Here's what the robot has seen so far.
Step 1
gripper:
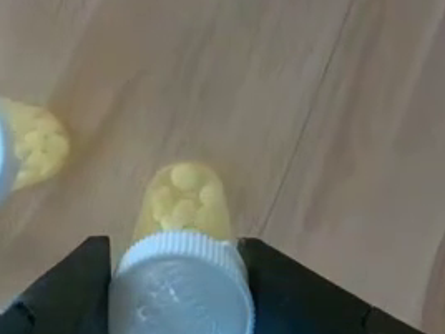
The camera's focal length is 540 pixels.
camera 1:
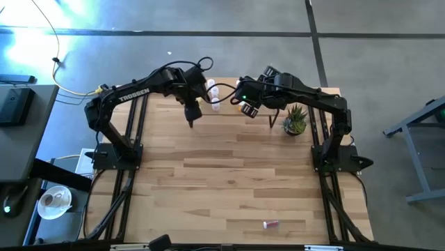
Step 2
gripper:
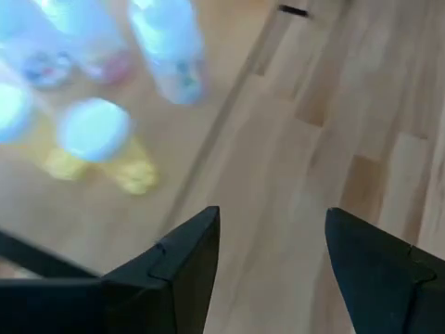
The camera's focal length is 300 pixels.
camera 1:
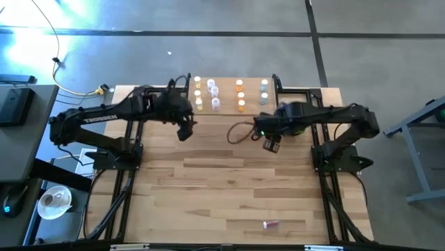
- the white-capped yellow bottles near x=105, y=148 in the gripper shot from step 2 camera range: 12.8cm.
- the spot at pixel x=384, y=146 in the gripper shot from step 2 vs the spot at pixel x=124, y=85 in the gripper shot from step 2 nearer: The spot at pixel x=124, y=85 in the gripper shot from step 2.
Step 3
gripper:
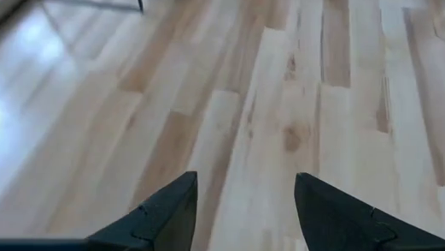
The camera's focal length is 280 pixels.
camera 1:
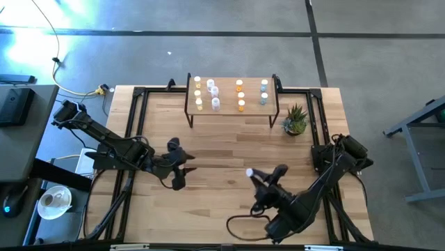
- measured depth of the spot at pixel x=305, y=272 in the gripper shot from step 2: 29.1cm.
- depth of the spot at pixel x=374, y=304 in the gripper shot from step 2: 7.1cm.
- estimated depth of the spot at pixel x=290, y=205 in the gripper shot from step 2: 31.9cm.
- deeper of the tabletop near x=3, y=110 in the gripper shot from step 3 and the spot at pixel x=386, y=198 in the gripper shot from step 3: The tabletop near x=3, y=110 in the gripper shot from step 3.
